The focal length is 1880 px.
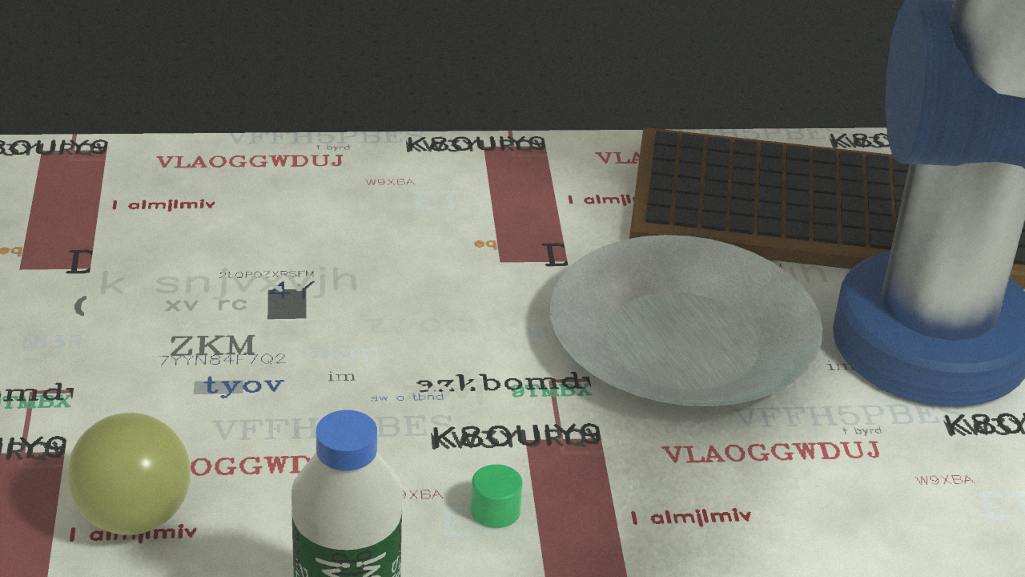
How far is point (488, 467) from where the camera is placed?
1065mm

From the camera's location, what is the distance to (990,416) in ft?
3.803

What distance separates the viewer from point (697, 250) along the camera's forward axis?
1248 mm

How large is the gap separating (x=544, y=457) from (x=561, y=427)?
1.16 inches

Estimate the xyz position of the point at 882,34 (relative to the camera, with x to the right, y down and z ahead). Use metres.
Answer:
(0.658, -0.450, 3.344)

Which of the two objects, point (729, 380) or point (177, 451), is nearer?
point (177, 451)

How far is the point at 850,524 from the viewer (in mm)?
1078

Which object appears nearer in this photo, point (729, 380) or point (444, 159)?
point (729, 380)

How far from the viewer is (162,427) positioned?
3.366 feet

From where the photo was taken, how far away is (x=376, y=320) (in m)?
1.203

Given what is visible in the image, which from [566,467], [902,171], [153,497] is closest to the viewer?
[153,497]

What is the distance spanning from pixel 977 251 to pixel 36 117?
2160 mm

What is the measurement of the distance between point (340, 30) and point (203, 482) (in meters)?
2.254

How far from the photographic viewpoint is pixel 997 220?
3.633ft

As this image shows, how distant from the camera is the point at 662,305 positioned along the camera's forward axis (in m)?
1.223

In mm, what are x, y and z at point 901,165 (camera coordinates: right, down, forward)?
(278, -88, 1345)

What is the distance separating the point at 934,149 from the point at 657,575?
11.29 inches
